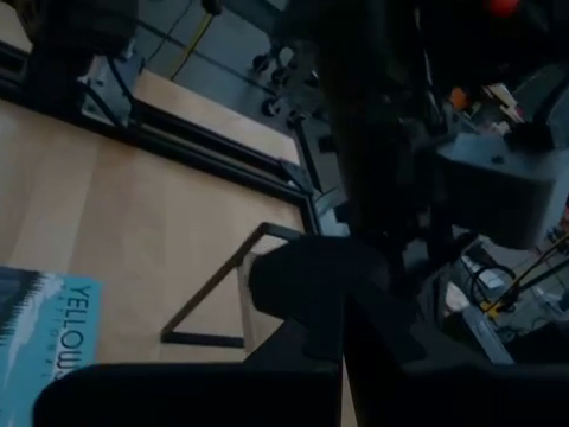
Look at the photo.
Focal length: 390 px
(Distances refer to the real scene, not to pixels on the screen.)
d(the point at [227, 40], the point at [554, 126]) - 3.0 m.
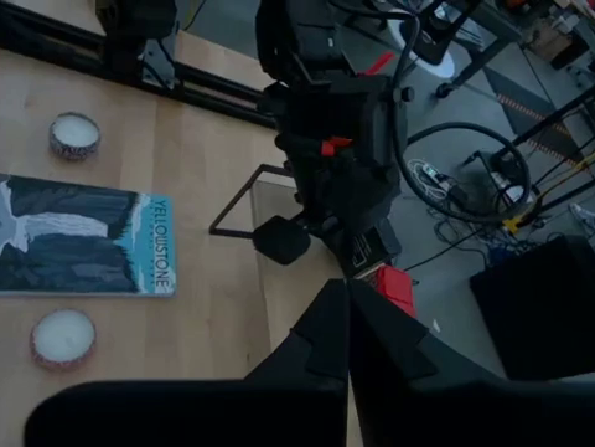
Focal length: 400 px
d(the point at [482, 242], the point at [83, 88]) - 2.4 m.
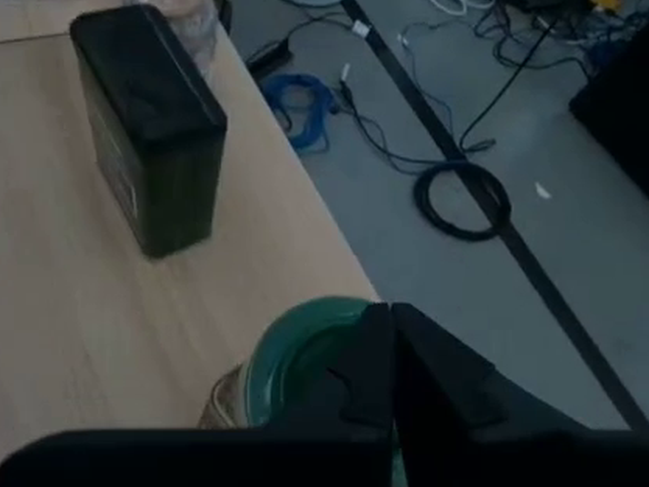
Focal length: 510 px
d(the point at [489, 262], the point at [646, 288]) - 0.6 m.
